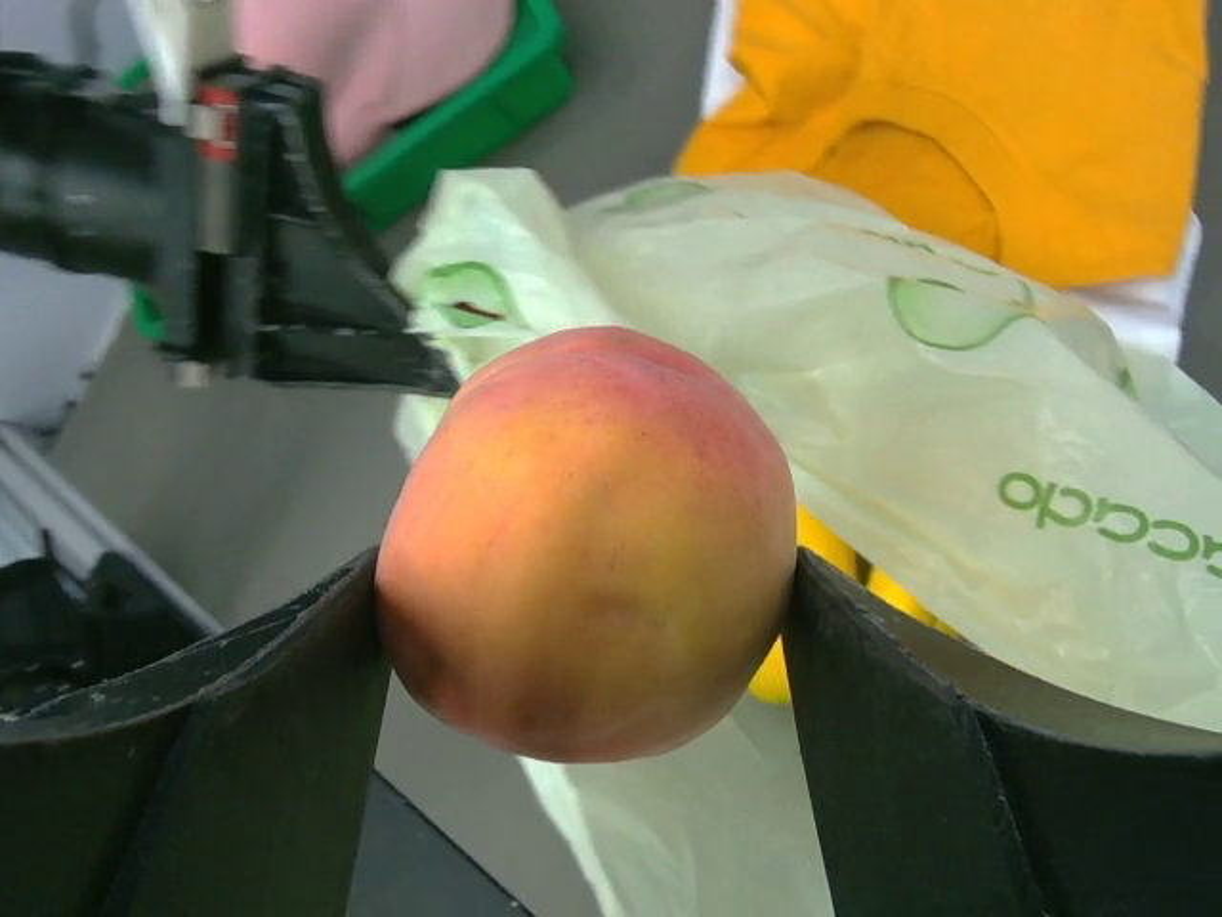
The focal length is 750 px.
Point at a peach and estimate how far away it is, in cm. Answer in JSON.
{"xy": [592, 543], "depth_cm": 10.7}
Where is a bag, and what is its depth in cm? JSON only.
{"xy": [1016, 463], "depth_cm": 17.7}
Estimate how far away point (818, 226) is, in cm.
24.4
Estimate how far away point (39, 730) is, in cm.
6.2
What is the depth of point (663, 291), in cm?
24.8
